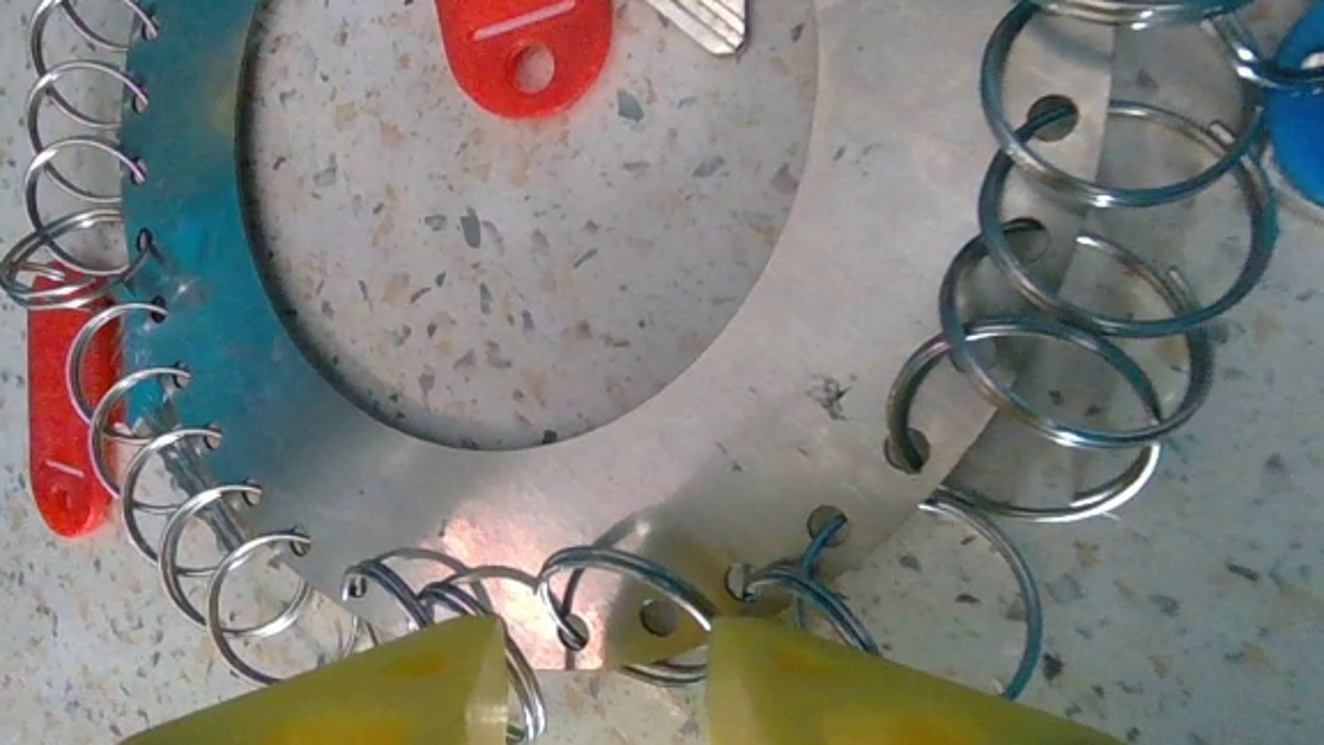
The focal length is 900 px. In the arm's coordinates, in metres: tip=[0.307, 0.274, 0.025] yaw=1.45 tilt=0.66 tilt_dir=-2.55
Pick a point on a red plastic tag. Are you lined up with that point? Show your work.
Red plastic tag: at (525, 5)
Going straight down, the gripper lands at: (656, 625)
Offset right in the image: about -0.015 m
Offset up in the image: about 0.075 m
Image right, in the arm's axes = (cos(yaw), sin(yaw)) = (cos(1.45), sin(1.45)) = (0.121, 0.993)
Image up, in the arm's axes = (-sin(yaw), cos(yaw)) = (-0.993, 0.121)
Move = offset right * image right + offset up * image up = -0.015 * (0.121, 0.993) + 0.075 * (-0.993, 0.121) = (-0.076, -0.006) m
Target = tip + move = (0.307, 0.274) + (-0.076, -0.006) = (0.231, 0.268) m
Distance to move = sqrt((-0.076)^2 + (-0.006)^2) = 0.076 m
Lined up (within 0.02 m)? 0.076 >= 0.02, so no
